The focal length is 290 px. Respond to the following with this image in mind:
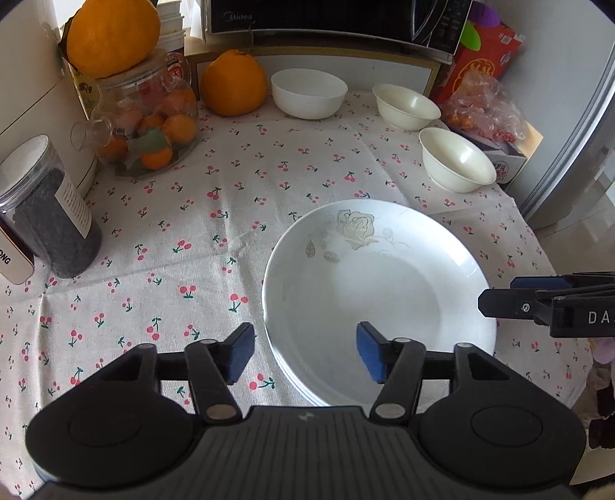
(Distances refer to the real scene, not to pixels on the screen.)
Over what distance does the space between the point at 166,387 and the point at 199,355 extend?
0.410 ft

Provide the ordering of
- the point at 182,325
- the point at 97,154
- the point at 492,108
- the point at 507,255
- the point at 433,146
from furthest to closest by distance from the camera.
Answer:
the point at 492,108, the point at 433,146, the point at 507,255, the point at 97,154, the point at 182,325

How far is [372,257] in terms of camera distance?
206mm

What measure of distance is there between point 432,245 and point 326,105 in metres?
0.247

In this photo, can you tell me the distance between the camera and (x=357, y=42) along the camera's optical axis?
421 mm

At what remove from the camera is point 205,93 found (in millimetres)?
329

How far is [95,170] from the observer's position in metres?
0.269

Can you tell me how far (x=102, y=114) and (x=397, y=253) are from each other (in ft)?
1.035

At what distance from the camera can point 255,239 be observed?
9.84 inches

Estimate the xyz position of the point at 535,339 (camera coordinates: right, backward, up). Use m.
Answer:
(0.247, -0.222, -0.085)

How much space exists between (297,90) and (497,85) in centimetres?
58.5

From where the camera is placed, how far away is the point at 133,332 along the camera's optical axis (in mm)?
190

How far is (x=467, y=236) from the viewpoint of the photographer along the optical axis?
0.944 feet

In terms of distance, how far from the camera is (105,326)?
18.8cm

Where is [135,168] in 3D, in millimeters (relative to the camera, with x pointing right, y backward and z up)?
(-193, -272, 105)

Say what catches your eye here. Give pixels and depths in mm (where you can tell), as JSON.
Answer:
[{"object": "white bowl", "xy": [309, 92]}, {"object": "dark canister", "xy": [50, 215]}, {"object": "microwave", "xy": [334, 19], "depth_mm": 310}, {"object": "big orange", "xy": [232, 82], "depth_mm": 308}, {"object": "cherry-print tablecloth", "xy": [215, 215], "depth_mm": 258}]

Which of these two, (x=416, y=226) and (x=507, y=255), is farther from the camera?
(x=507, y=255)

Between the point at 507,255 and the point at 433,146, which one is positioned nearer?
the point at 507,255
